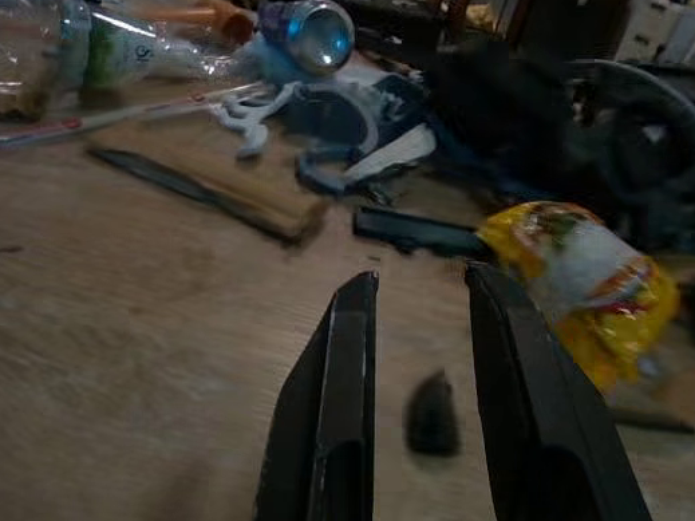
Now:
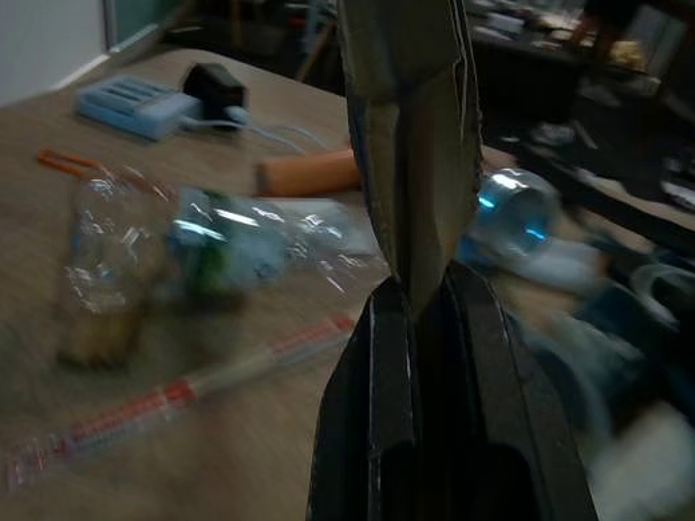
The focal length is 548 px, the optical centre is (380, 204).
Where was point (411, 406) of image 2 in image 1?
on the gripper
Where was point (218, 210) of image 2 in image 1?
[97, 15]
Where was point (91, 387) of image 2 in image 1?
[4, 121]
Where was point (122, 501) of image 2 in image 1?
[41, 164]
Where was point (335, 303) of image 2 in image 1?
[192, 94]
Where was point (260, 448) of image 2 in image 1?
[138, 148]
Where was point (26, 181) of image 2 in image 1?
out of view
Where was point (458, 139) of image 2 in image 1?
moved
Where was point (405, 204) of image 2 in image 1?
moved
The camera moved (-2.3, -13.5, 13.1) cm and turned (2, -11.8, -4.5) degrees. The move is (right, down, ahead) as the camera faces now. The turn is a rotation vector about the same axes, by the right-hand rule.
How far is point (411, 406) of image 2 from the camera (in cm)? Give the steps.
Match in image 1: it moves with the camera, so can't triangulate
Depth ≈ 6.8 cm
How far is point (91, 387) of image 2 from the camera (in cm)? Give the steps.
Match in image 1: (4, 121)
Lens distortion: small
Corrected for the turn = (4, 121) rotated by (-2, 11.8, 4.5) degrees = (158, 126)
Parallax in y = 126 - 387 = -261 px
Pixels from centre = 126 - 204 = -78 px
Depth = (focal length · move down - pixels from centre · move ahead) / parallax = (548 · (-13.5) - (-78) · 13.1) / (-261) = (-7398 - (-1021.8)) / (-261) = -6376.2 / (-261) = 24.4 cm
